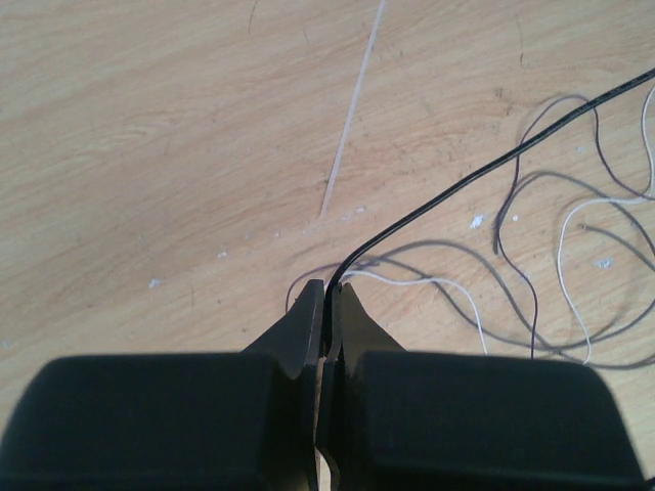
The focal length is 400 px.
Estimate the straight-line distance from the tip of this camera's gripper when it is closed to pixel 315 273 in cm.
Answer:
20.9

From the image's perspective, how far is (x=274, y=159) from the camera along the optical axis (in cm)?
37.8

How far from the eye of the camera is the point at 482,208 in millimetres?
364

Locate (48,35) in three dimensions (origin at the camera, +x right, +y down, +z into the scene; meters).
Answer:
(-0.288, -0.217, 0.409)

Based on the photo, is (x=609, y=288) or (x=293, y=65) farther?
(x=293, y=65)

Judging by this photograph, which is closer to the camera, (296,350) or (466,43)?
(296,350)

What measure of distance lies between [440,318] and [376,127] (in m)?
0.187

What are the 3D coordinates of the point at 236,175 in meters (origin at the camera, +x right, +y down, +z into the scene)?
(-0.086, -0.067, 0.377)

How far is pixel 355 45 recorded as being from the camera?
396mm

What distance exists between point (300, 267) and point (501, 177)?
0.203 m

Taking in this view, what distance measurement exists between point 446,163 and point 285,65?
0.185m

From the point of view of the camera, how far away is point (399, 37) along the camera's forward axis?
0.396m

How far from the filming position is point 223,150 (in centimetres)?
38.1

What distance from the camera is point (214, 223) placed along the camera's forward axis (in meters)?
0.370

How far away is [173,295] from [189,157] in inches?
5.17

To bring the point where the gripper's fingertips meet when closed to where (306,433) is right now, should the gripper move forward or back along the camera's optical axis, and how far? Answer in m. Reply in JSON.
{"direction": "back", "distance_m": 0.091}

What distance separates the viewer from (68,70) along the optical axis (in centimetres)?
40.1

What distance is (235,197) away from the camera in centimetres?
37.3

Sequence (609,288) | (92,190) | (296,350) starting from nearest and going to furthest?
(296,350), (609,288), (92,190)

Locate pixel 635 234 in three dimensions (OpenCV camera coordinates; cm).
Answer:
(27.5, -1.0, 35.5)

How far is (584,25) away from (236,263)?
41.1 cm

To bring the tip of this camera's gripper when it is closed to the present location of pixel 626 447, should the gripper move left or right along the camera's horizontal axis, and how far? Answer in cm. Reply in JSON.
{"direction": "right", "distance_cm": 2.9}

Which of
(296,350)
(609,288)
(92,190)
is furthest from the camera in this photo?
(92,190)

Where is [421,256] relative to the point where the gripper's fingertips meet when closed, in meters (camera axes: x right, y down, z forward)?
(0.090, -0.009, 0.208)

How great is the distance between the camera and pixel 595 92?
0.379 meters

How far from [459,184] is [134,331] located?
0.321 metres
